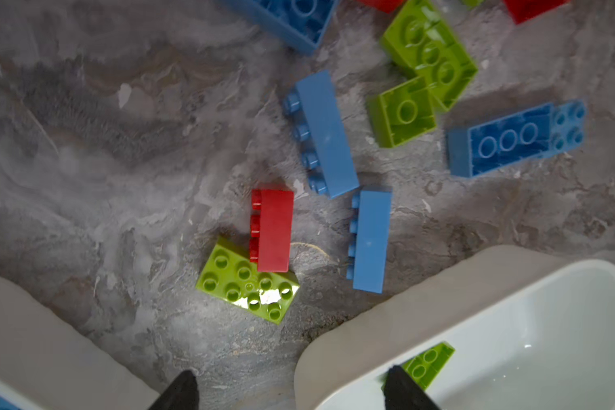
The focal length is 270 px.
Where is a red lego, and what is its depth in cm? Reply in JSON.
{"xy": [272, 202], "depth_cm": 15.8}
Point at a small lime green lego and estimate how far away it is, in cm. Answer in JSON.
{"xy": [401, 117], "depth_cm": 17.5}
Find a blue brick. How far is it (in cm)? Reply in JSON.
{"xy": [310, 102], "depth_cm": 14.8}
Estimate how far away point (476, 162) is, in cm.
19.1
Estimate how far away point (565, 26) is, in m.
0.19
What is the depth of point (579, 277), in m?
0.19
